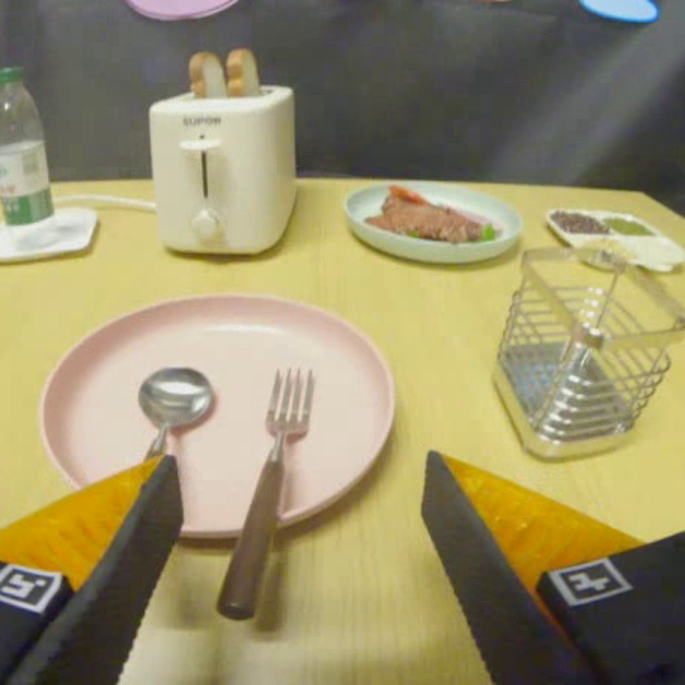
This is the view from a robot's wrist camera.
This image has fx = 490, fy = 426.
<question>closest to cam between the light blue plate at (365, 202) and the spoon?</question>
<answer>the spoon</answer>
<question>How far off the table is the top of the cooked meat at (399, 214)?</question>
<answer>5.2cm</answer>
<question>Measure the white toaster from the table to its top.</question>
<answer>17.0cm</answer>
